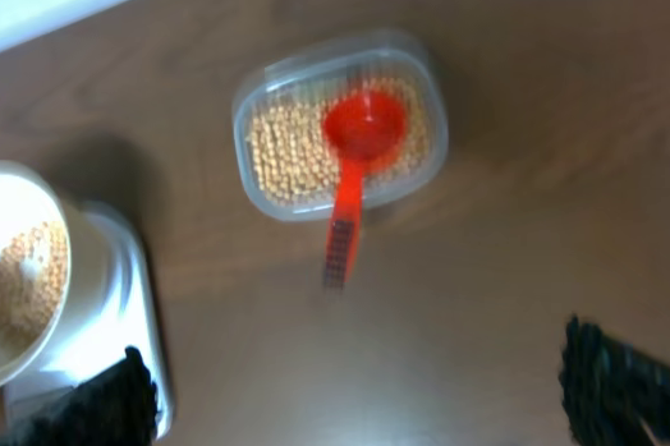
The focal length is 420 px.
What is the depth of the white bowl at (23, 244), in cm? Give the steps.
Actual span ≈ 15.5 cm
Endpoints: (23, 166), (23, 369)
Span in pixels = 369 − 166 = 203 px
Distance = focal length × actual span ÷ span in pixels = 420 × 15.5 ÷ 203 = 32.1 cm
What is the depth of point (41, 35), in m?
0.484
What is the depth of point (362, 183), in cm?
30.5
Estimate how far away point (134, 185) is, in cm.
42.3
